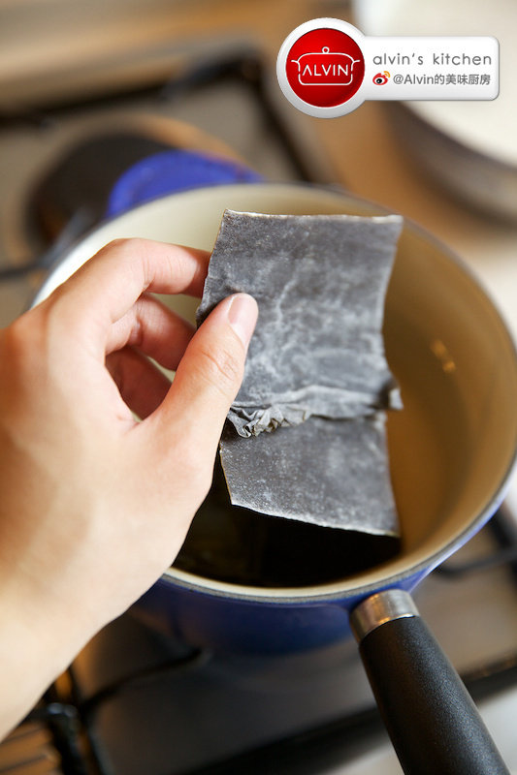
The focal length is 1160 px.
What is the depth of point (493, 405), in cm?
47.9
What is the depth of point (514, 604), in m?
0.557
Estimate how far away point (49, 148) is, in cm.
68.8
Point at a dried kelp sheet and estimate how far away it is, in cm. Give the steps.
Location: (311, 365)
Edge pixels: (300, 217), (320, 522)
Span in pixels = sqrt((320 - 300)^2 + (522 - 217)^2) = 306 px
True span: about 12.5 cm
Distance = focal length * true span / span in pixels = 1160 * 12.5 / 306 = 47.4 cm
